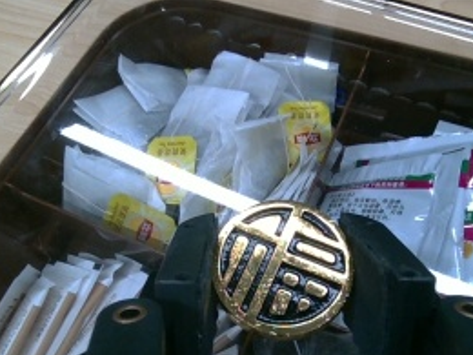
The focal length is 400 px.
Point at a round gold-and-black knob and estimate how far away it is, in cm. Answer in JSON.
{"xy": [282, 270], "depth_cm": 8.7}
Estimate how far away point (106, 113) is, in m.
0.195
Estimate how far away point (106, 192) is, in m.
0.179
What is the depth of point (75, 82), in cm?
19.2
